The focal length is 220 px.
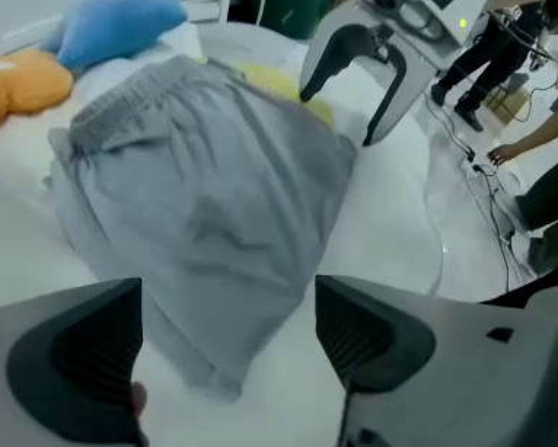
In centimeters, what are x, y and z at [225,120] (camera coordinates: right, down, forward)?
(-5.2, -10.1, 19.4)

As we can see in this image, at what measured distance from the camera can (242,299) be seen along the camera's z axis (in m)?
0.16

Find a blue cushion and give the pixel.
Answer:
(120, 22)

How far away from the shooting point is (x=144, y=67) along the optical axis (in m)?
0.17

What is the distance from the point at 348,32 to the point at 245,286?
0.24 metres

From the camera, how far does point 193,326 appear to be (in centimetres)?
14.0

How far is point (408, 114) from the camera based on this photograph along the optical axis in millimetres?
381

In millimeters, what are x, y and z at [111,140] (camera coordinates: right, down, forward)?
(-152, -71, 155)

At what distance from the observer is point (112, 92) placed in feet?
0.50

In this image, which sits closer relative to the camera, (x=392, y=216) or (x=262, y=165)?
(x=262, y=165)

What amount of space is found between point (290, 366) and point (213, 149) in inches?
7.43

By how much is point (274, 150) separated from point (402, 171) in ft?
0.73

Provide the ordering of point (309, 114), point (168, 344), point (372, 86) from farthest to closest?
1. point (372, 86)
2. point (309, 114)
3. point (168, 344)

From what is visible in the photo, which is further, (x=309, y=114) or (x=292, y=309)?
(x=309, y=114)

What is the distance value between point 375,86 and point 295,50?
0.23 meters

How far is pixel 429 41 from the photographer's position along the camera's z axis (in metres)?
0.13

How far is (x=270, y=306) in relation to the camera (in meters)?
0.17

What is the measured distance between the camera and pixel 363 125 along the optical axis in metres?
0.32
